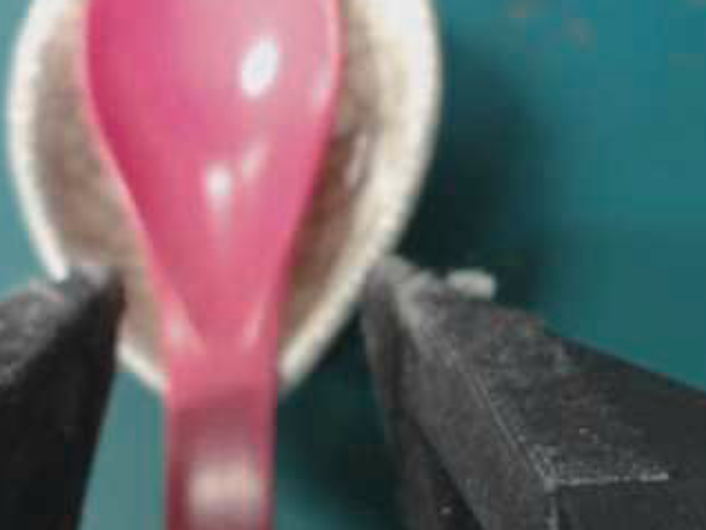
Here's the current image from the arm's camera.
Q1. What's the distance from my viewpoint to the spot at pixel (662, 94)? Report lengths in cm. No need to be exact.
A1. 24 centimeters

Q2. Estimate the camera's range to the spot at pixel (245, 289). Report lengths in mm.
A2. 186 millimeters

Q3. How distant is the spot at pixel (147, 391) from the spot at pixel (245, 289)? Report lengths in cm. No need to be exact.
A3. 3 centimeters

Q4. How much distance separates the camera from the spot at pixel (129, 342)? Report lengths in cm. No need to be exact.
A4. 19 centimeters

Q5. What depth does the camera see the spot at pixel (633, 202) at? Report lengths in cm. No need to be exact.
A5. 22 centimeters

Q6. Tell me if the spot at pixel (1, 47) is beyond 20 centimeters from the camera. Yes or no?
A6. yes

